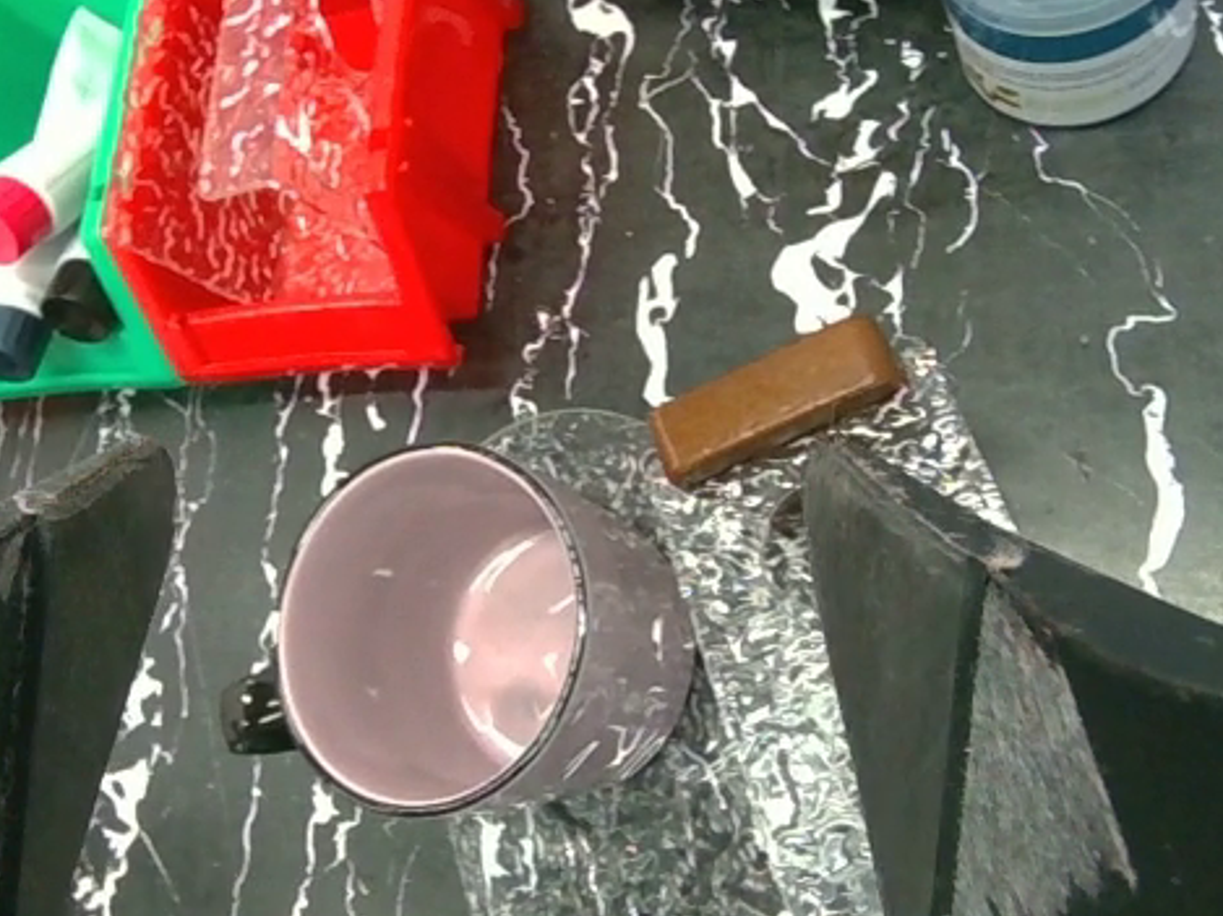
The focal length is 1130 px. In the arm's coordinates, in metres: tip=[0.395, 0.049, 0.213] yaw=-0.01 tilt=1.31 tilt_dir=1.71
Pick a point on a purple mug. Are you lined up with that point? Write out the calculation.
Purple mug: pixel (473, 687)
Where the gripper would land if it went straight down: (848, 648)
Gap right in the picture ≈ -0.112 m
Gap up in the picture ≈ -0.005 m
Picture right, in the arm's axes = (cos(yaw), sin(yaw)) = (cos(-0.01), sin(-0.01)) = (1.000, -0.010)
Picture up, in the arm's axes = (-sin(yaw), cos(yaw)) = (0.010, 1.000)
Move = gap right * picture right + gap up * picture up = -0.112 * (1.000, -0.010) + (-0.005) * (0.010, 1.000) = (-0.112, -0.004) m
New position = tip + move = (0.395, 0.049) + (-0.112, -0.004) = (0.283, 0.045) m
Length of the move = sqrt((-0.112)^2 + (-0.004)^2) = 0.112 m
Lined up (within 0.02 m)? 0.112 >= 0.02, so no
